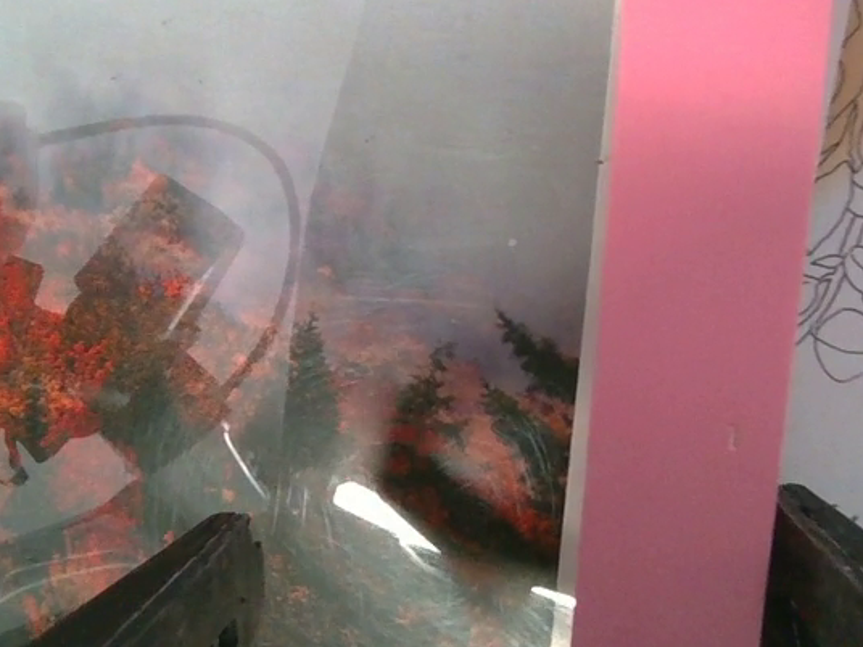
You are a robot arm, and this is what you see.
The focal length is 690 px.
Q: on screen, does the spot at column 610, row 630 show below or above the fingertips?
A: Below.
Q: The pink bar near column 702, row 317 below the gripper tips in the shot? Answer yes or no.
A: No.
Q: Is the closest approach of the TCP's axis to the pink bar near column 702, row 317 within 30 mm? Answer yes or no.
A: No.
